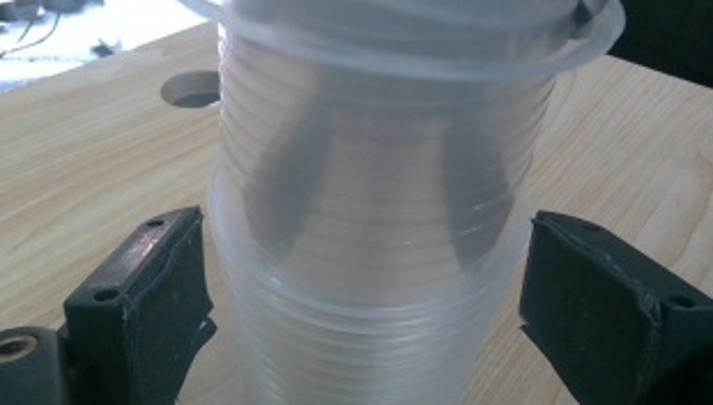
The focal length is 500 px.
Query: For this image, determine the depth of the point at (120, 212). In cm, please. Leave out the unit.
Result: 23.6
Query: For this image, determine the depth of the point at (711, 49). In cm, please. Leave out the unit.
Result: 100.7
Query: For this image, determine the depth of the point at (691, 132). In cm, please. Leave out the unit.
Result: 32.6
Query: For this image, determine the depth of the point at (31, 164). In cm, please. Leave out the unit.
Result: 25.7
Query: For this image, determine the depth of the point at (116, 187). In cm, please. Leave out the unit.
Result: 24.9
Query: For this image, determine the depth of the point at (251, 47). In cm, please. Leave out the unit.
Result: 7.4
